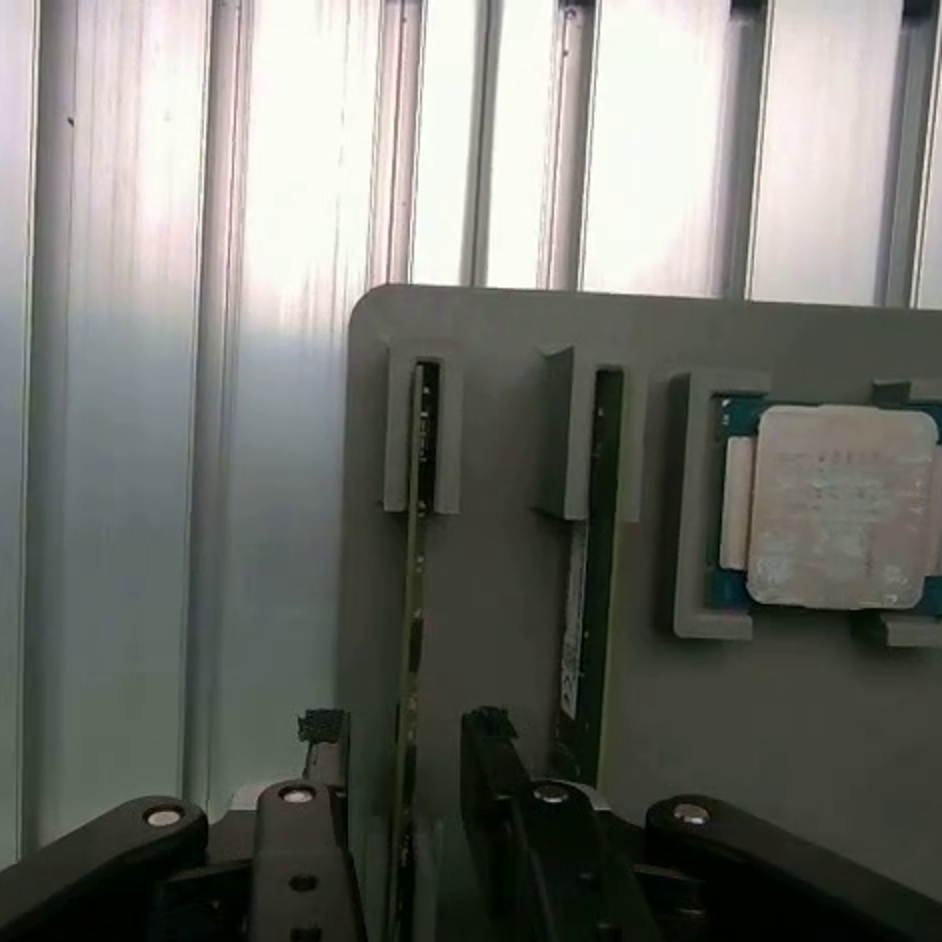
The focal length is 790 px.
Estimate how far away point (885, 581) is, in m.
0.17
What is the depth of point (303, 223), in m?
0.18
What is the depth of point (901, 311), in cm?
17.8
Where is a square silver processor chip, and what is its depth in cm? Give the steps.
Location: (847, 475)
Endpoints: (840, 608), (855, 407)
Apparent span = sqrt((855 - 840)^2 + (608 - 407)^2) = 202 px
Physical span ≈ 4.3 cm
Depth = focal length * physical span / apparent span = 790 * 4.3 / 202 = 16.8 cm
